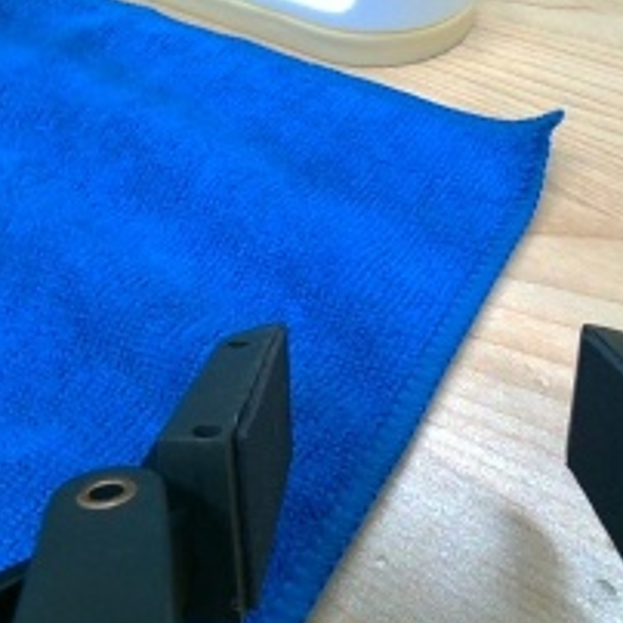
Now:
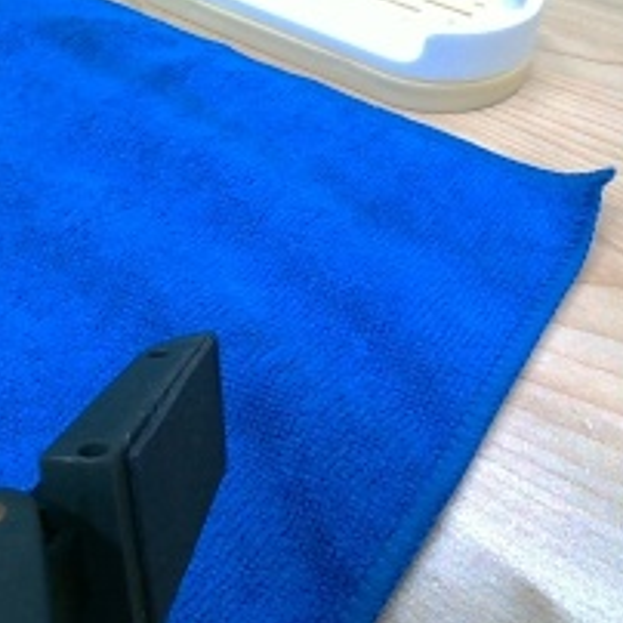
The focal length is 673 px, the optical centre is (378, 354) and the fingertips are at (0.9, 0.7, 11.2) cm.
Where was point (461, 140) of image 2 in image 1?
[402, 93]
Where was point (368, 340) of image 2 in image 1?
[303, 306]
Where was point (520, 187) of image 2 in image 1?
[465, 138]
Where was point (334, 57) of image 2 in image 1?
[264, 12]
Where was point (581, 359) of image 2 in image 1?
[534, 313]
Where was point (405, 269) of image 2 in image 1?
[342, 229]
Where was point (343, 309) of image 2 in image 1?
[276, 275]
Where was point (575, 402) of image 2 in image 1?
[529, 359]
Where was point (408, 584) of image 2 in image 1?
[350, 564]
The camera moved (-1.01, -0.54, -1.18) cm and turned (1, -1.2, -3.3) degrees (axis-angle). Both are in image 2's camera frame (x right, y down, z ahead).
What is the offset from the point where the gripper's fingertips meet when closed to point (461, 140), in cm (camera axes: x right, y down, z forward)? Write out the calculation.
Match in image 1: (402, 93)
Lens distortion: small
Without the rotation = (402, 93) rotated by (-1, 1.2, 3.3) degrees = (430, 108)
Shift in y = 108 - 140 = -32 px
Pixels from centre = 108 - 354 = -246 px
Depth = (focal length × move down - pixels from centre × move ahead) / shift = (673 × (-0.54) - (-246) × (-1.18)) / (-32) = (-363.42 - 290.28) / (-32) = -653.7 / (-32) = 20.4 cm
Right of the camera = (x - centre x) × depth / focal length = (461 - 378) × 20.4 / 673 = 2.5 cm
Down from the camera = (y - centre y) × depth / focal length = (140 - 354) × 20.4 / 673 = -6.5 cm
From the fingertips = (right, down, depth) - fingertips = (2.5, -6.5, 20.4) - (0.9, 0.7, 11.2) = (1.6, -7.2, 9.2) cm
Would the fingertips close on that exact spot? no
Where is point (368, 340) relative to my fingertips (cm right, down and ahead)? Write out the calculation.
Match in image 1: (303, 306)
Lens distortion: small
Without the rotation = (303, 306) rotated by (-1, 1.2, 3.3) degrees = (320, 314)
Shift in x = 320 - 368 = -48 px
Pixels from centre = 320 - 378 = -58 px
Depth = (focal length × move right - pixels from centre × move ahead) / shift = (673 × (-1.01) - (-58) × (-1.18)) / (-48) = (-679.73 - 68.44) / (-48) = -748.17 / (-48) = 15.6 cm
Right of the camera = (x - centre x) × depth / focal length = (368 - 378) × 15.6 / 673 = -0.2 cm
Down from the camera = (y - centre y) × depth / focal length = (340 - 354) × 15.6 / 673 = -0.3 cm
From the fingertips = (right, down, depth) - fingertips = (-0.2, -0.3, 15.6) - (0.9, 0.7, 11.2) = (-1.1, -1.0, 4.4) cm
Would the fingertips close on that exact spot? no
